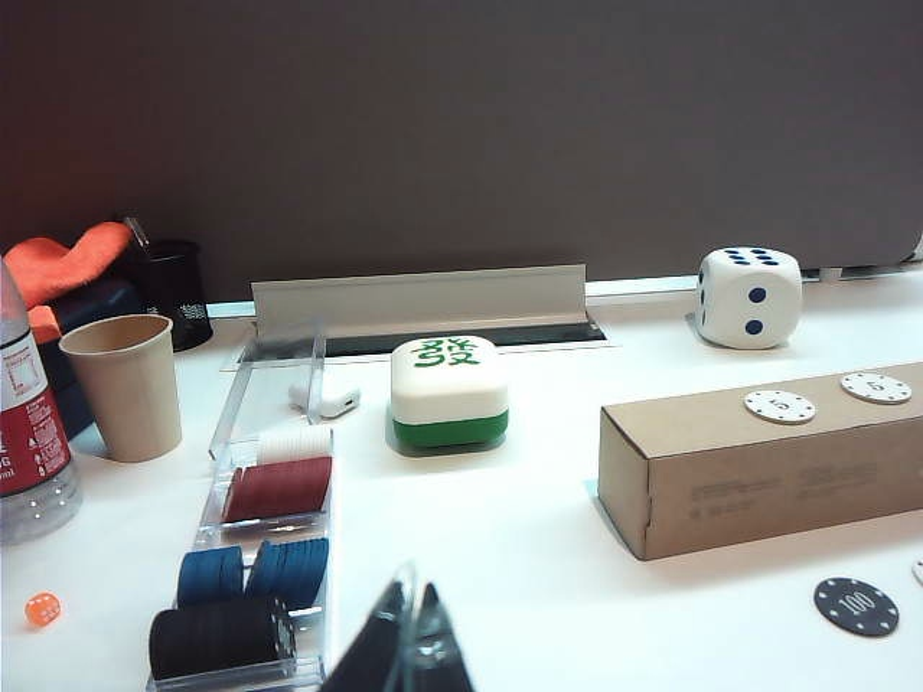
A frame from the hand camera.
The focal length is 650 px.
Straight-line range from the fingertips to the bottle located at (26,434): 39.3 centimeters.
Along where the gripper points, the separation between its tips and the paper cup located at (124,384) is 32.6 centimeters.
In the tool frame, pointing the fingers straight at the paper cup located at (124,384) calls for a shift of 24.0 centimeters left and 16.8 centimeters down.
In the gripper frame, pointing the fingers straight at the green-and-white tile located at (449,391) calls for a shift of 1.1 centimeters left and 17.3 centimeters down.
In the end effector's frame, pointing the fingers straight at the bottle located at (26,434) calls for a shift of 25.9 centimeters left and 15.6 centimeters down.
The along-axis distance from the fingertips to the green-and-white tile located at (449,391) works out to 32.7 centimeters.
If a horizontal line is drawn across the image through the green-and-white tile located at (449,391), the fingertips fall below it.
